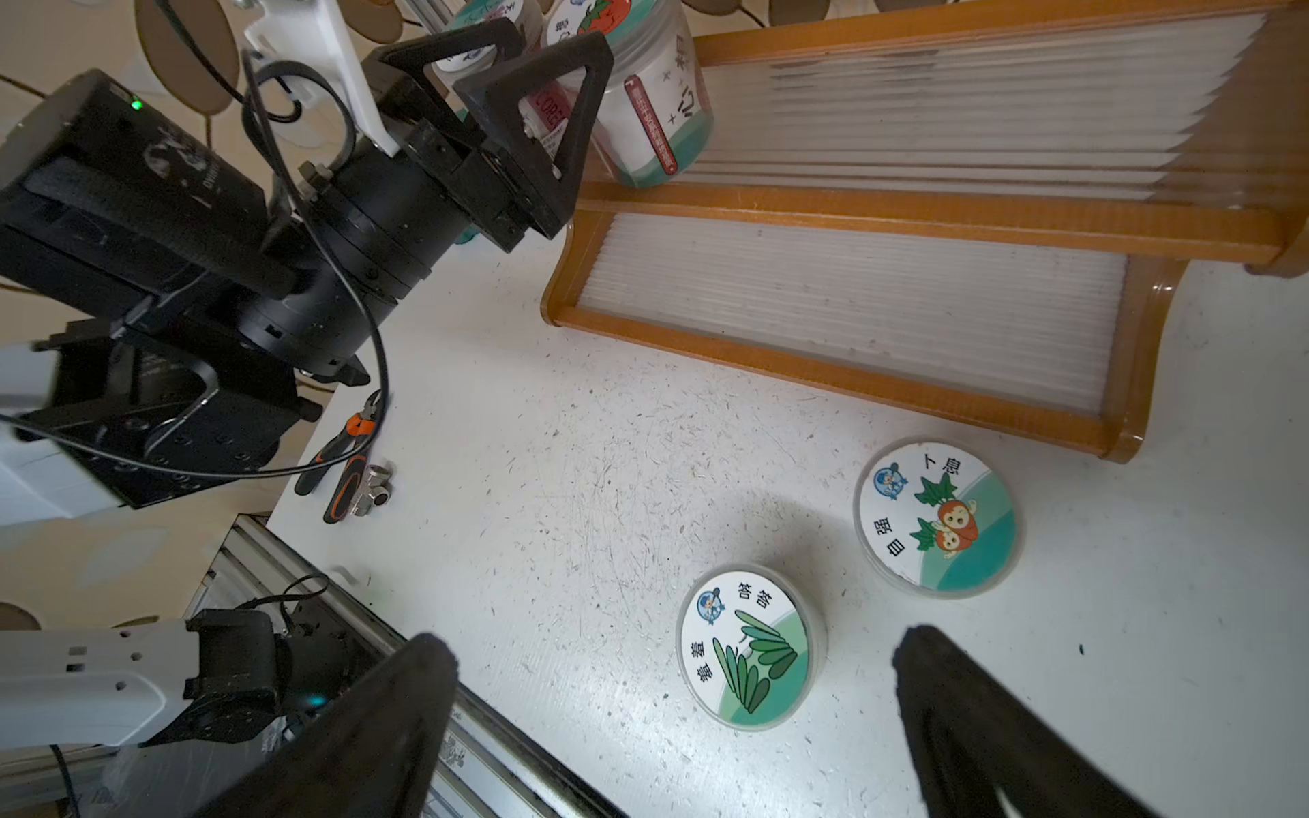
1. the leaf-lid container located at (746, 648) how wide
Use centimeters.
7.9 cm
2. Depth estimate for the orange-brown wooden shelf located at (814, 368), please. Use centimeters.
38.7 cm
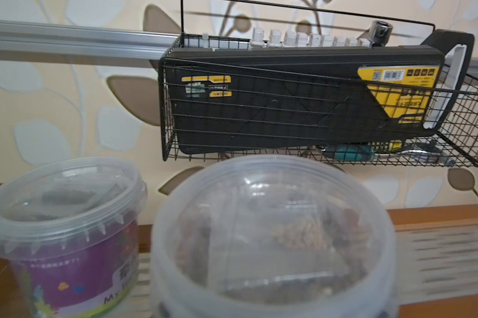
3. Depth estimate for the purple tub located at (69, 246), please. Use centimeters.
12.0 cm
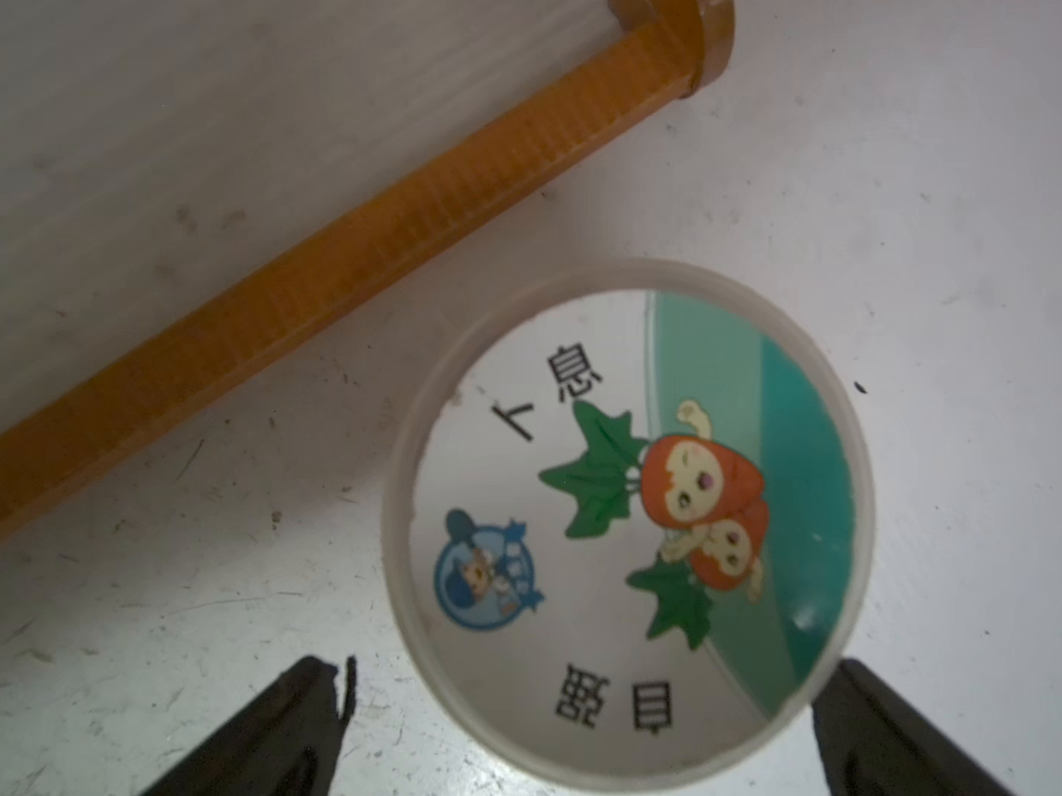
4. Depth estimate for the white table located at (1031, 263), please. Use centimeters.
18.4 cm
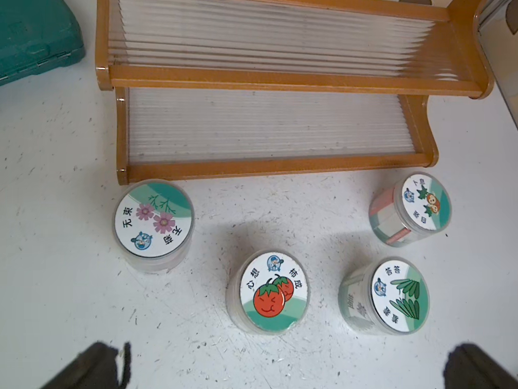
5. Depth estimate for the shelf located at (274, 78), please. Use centimeters.
37.7 cm
